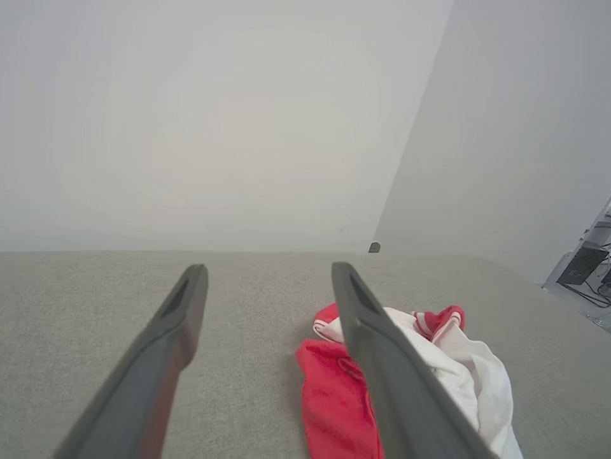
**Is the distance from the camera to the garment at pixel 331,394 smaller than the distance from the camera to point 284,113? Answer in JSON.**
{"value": true}

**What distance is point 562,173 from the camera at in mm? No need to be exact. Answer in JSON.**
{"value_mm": 1022}

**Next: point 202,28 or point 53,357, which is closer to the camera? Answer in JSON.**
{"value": "point 53,357"}

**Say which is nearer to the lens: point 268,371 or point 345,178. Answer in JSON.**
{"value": "point 268,371"}

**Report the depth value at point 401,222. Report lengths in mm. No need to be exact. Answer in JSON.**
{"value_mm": 902}

